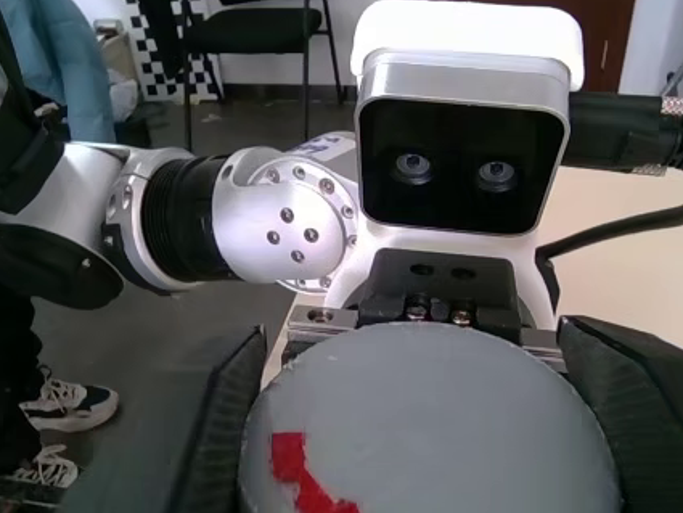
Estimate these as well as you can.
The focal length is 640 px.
1. If I'm looking through this camera, how far away is the spot at pixel (547, 407)? (in metres) Format: JSON
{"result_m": 0.080}
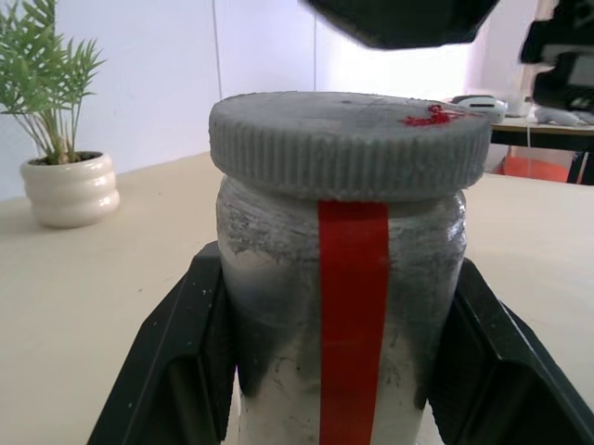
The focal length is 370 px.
2. If I'm looking through this camera, how far away is the spot at pixel (143, 325)? (in metres) Format: JSON
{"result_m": 0.065}
